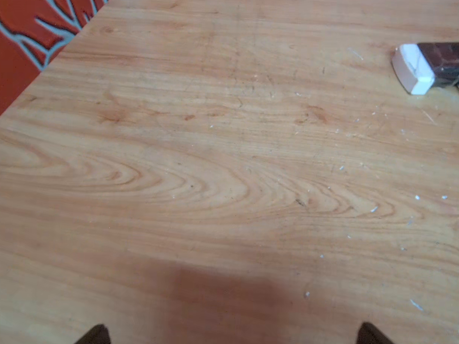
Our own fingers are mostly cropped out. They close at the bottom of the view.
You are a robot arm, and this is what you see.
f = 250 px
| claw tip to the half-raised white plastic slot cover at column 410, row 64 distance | 26 centimetres |
